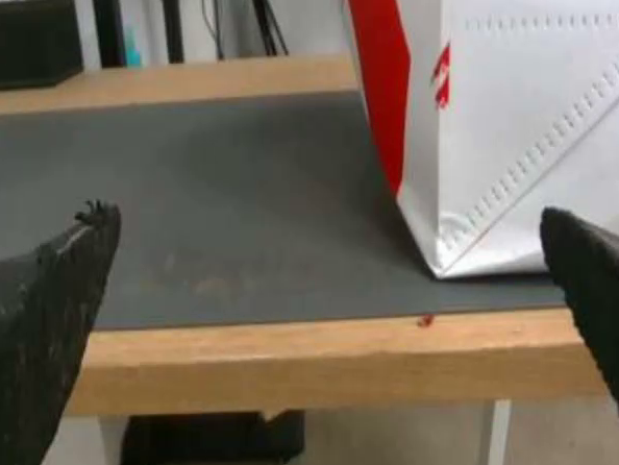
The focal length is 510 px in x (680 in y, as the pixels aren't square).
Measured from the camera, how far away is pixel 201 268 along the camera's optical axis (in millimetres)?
307

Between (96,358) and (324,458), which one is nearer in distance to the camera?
(96,358)

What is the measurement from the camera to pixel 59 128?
0.550 metres

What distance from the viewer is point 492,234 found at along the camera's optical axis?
0.874ft

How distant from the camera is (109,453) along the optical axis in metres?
1.153

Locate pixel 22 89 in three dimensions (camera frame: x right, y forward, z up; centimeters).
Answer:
(-43.1, 74.2, 16.2)

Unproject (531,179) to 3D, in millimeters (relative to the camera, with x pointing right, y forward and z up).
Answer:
(111, 257, 20)

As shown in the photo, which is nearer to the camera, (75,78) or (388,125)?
(388,125)

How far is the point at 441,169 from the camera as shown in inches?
10.28

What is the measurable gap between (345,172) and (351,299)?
15.3cm

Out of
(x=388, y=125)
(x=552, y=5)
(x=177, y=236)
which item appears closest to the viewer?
(x=552, y=5)

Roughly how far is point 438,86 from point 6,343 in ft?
0.711

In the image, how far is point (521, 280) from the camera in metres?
0.280

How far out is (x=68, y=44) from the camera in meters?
0.797

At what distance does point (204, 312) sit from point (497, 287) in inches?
6.22

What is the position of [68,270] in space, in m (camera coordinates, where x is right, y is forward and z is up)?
(-0.048, 0.099, -0.006)

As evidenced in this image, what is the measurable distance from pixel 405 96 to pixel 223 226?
145mm

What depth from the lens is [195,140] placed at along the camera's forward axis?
49.5 centimetres

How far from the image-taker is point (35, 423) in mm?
85

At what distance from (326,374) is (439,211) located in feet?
0.282

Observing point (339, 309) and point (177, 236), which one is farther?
point (177, 236)

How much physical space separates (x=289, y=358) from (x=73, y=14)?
0.742 m

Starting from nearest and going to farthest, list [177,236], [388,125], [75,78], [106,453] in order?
[388,125]
[177,236]
[75,78]
[106,453]
